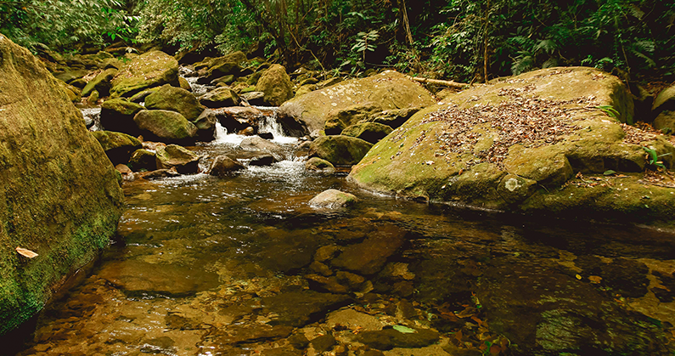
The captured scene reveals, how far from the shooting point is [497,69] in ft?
38.9

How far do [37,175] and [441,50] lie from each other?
43.4ft

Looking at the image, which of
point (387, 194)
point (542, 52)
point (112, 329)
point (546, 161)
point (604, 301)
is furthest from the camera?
point (542, 52)

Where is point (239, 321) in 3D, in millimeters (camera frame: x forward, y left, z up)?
(2527, 762, -1111)

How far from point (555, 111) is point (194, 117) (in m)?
11.1

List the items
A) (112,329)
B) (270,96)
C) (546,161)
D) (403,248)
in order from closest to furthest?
(112,329)
(403,248)
(546,161)
(270,96)

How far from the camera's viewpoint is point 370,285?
3.17 metres

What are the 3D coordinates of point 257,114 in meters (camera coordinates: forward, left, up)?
(13.11, 3.20, 2.56)

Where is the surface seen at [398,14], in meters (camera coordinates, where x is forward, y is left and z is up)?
(16.31, -3.05, 8.19)

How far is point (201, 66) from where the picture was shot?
23625mm

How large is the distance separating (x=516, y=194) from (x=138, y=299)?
17.1ft

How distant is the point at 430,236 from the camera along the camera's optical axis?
4.39 metres

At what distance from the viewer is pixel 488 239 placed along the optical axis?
4.27 meters

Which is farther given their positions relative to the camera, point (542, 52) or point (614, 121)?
point (542, 52)

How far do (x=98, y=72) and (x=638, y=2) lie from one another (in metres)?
23.3

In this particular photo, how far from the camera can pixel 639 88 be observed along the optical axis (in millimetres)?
8023

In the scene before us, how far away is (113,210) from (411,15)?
16688mm

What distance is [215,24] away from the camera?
24750 millimetres

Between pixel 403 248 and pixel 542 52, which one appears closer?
pixel 403 248

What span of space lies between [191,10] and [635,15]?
22.9 metres

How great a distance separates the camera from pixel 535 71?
8.77 m

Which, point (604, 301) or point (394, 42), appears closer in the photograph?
point (604, 301)

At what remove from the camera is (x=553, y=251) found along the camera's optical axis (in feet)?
12.8
